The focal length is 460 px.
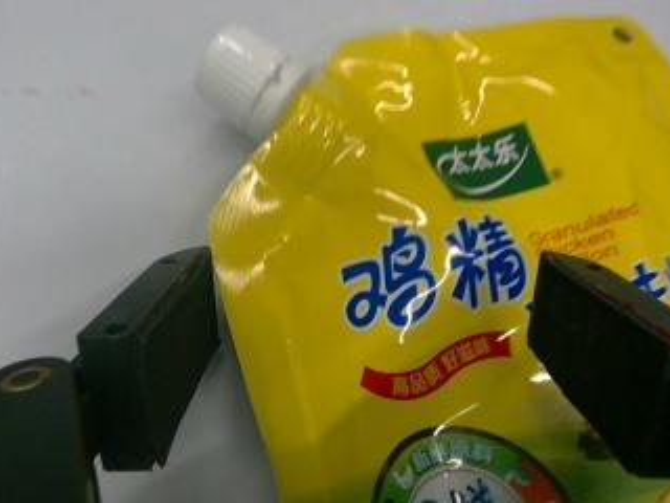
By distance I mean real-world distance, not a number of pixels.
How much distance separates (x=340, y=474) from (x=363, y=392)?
1.7 cm

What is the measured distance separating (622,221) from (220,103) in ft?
0.357

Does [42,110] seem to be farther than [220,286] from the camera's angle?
Yes

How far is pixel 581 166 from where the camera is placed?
12.6 centimetres

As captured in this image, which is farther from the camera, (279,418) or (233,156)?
(233,156)

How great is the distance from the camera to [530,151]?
12.6 cm

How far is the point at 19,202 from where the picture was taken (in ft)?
0.366

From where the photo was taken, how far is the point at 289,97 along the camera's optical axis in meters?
0.106

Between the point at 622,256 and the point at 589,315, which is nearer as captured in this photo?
the point at 589,315

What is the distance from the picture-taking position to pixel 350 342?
9.9 centimetres

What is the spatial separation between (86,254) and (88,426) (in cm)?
6.1

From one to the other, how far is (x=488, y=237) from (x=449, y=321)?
0.024 meters

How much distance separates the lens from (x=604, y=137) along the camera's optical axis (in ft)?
0.429

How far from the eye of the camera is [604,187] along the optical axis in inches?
4.91

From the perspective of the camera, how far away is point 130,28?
0.440 ft

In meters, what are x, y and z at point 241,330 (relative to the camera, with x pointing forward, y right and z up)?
(0.095, -0.019, -0.016)

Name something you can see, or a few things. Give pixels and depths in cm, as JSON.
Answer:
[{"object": "white cap", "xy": [241, 68], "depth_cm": 10.4}]

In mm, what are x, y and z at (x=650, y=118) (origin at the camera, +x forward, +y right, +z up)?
(136, 94, 40)
